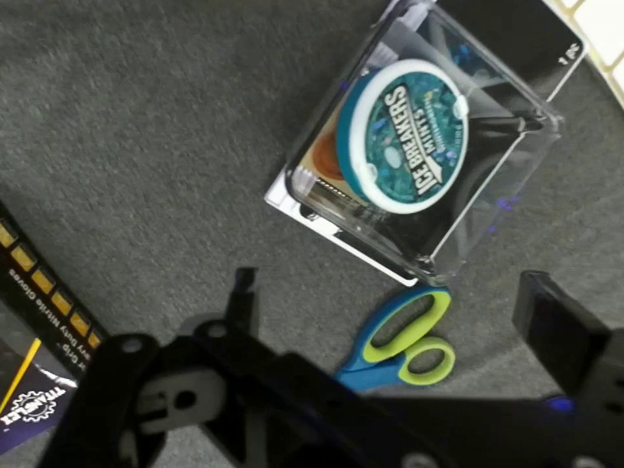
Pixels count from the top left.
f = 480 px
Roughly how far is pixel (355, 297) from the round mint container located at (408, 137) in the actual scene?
5.6 in or so.
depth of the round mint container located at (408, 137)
About 9.7 in from the camera.
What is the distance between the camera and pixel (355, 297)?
The camera is 13.8 in from pixel (355, 297).
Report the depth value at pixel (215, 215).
I'd estimate 12.1 in.
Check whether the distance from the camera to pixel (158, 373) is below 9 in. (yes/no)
Yes.
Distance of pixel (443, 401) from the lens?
3.8 in.
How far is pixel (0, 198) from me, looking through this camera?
Around 10.8 in.
